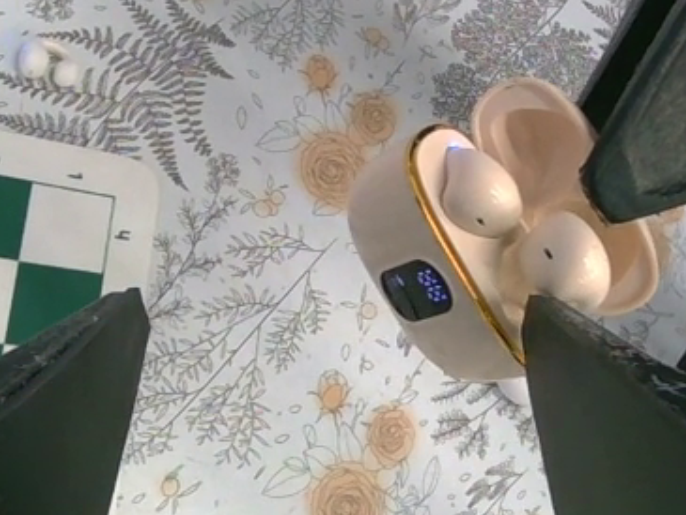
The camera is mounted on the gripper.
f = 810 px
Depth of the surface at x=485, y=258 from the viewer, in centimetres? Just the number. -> 15.0
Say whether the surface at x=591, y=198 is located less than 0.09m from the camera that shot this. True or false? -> false
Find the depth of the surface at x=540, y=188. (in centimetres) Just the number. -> 15.9
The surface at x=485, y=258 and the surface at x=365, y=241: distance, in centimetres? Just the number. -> 2.7
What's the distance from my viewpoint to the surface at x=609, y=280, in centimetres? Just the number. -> 15.3
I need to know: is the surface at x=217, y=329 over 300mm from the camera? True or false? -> true
